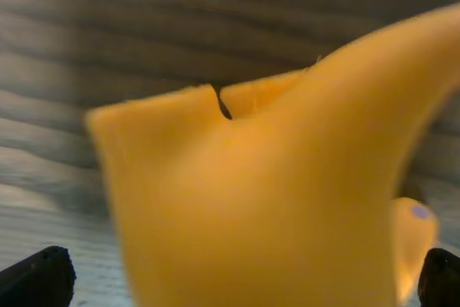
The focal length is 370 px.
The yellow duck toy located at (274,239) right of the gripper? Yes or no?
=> Yes.
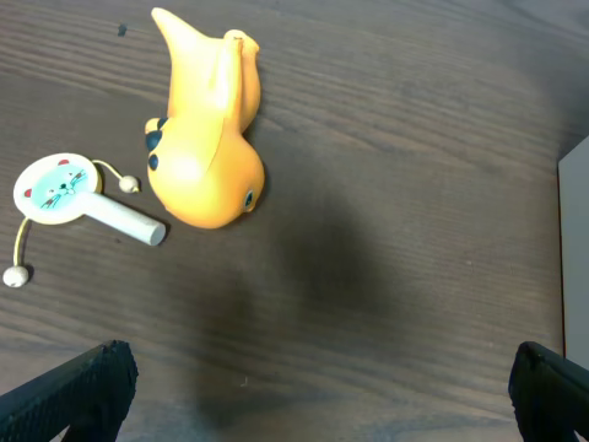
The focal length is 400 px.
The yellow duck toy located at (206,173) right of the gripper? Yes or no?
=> No.
